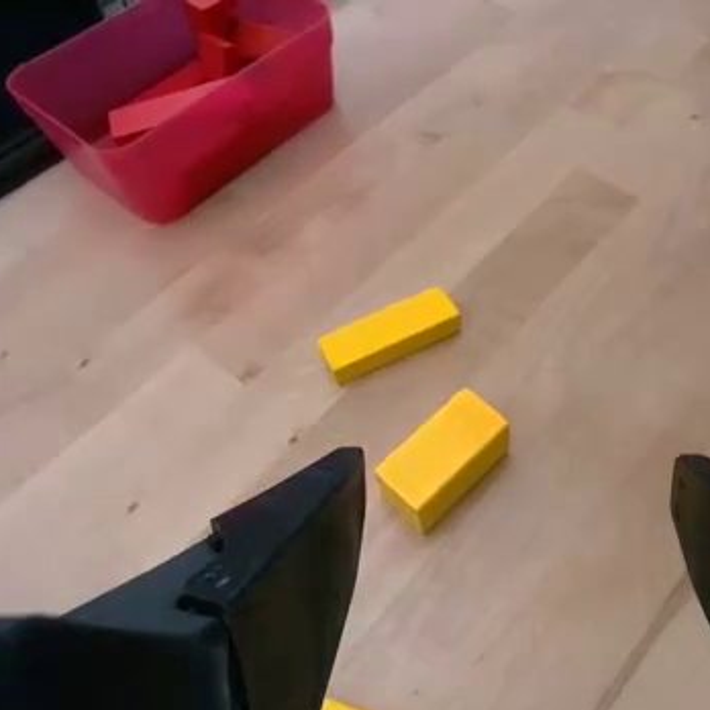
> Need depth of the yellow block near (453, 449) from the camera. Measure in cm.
30.2 centimetres from the camera.
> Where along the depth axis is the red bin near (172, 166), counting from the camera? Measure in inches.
I'd estimate 15.9 inches.
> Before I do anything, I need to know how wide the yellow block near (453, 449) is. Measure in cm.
Probably around 3.7 centimetres.
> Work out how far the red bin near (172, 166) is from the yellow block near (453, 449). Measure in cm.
Just about 25.9 centimetres.
